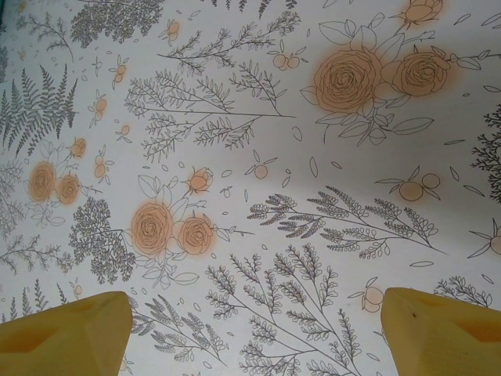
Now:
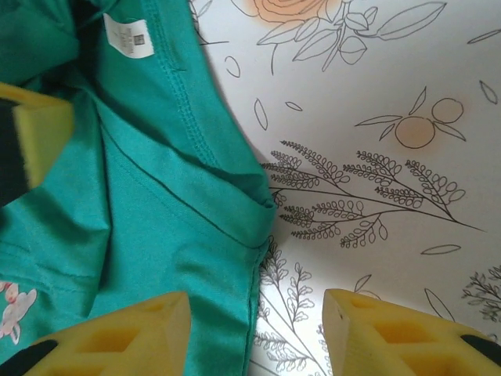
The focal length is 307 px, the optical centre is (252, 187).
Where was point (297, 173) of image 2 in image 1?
[335, 207]
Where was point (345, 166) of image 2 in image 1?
[366, 206]
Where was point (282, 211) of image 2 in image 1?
[321, 230]
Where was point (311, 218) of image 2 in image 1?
[341, 237]
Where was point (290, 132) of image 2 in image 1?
[332, 181]
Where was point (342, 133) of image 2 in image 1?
[366, 186]
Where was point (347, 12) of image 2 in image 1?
[375, 113]
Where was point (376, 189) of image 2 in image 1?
[385, 223]
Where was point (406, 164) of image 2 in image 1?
[404, 210]
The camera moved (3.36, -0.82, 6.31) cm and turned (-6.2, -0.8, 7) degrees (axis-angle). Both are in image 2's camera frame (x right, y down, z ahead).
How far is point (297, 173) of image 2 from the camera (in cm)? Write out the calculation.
Match in image 1: (335, 207)
Lens distortion: small
Corrected for the turn = (335, 207) rotated by (6.2, 0.8, -7) degrees = (339, 163)
Shift in x = 339 - 297 = 42 px
Pixels from centre = 339 - 252 = 87 px
Depth = (focal length * move right - pixels from centre * move ahead) / shift = (307 * 3.36 - 87 * 6.31) / 42 = (1031.52 - 548.97) / 42 = 482.55 / 42 = 11.5 cm
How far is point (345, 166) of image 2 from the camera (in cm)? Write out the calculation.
Match in image 1: (366, 206)
Lens distortion: small
Corrected for the turn = (366, 206) rotated by (6.2, 0.8, -7) degrees = (371, 158)
Shift in x = 371 - 345 = 26 px
Pixels from centre = 371 - 252 = 119 px
Depth = (focal length * move right - pixels from centre * move ahead) / shift = (307 * 3.36 - 119 * 6.31) / 26 = (1031.52 - 750.89) / 26 = 280.63 / 26 = 10.8 cm
